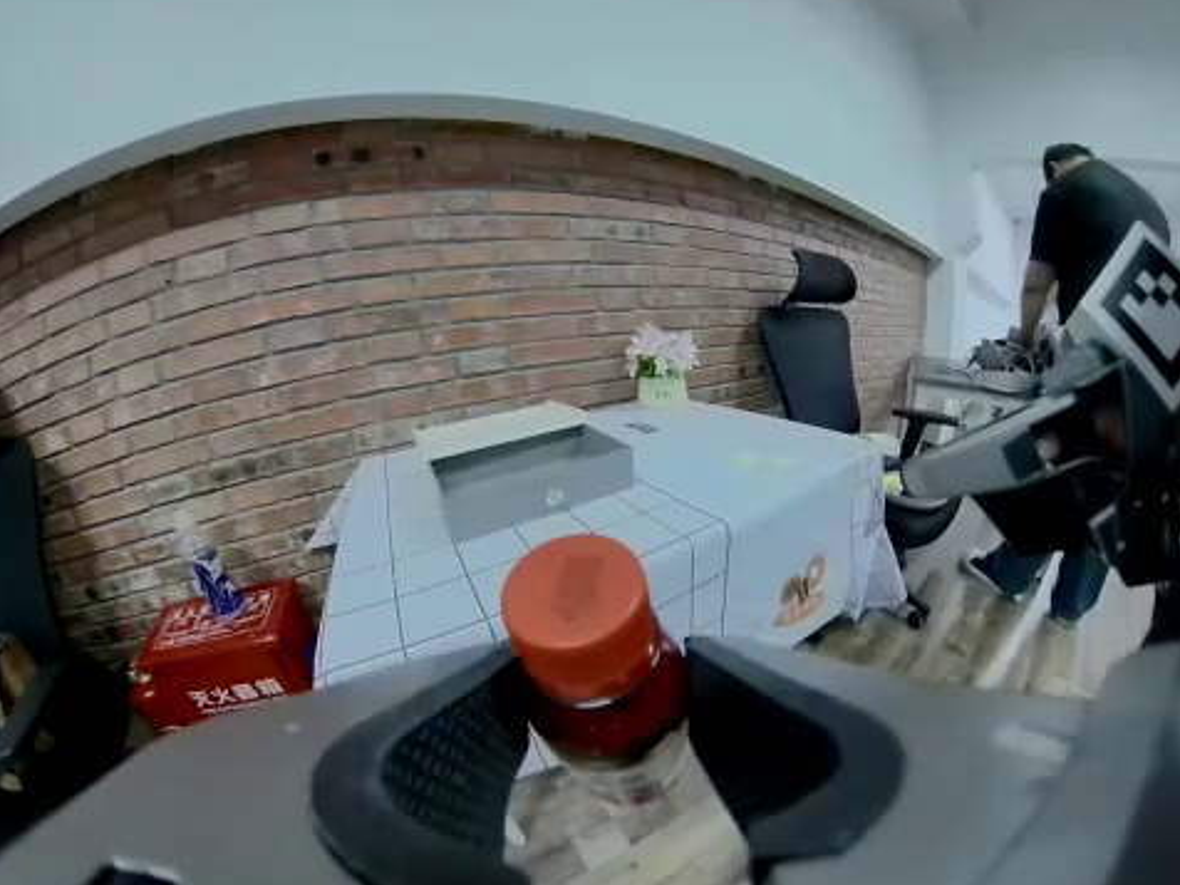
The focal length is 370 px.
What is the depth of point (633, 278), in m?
0.924
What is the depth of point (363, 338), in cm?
66.6
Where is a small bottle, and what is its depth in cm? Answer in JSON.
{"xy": [608, 680], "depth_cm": 6.5}
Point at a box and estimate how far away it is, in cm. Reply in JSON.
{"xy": [521, 464], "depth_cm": 54.4}
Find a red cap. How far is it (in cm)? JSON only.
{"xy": [576, 601], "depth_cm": 6.7}
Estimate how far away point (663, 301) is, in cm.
98.4
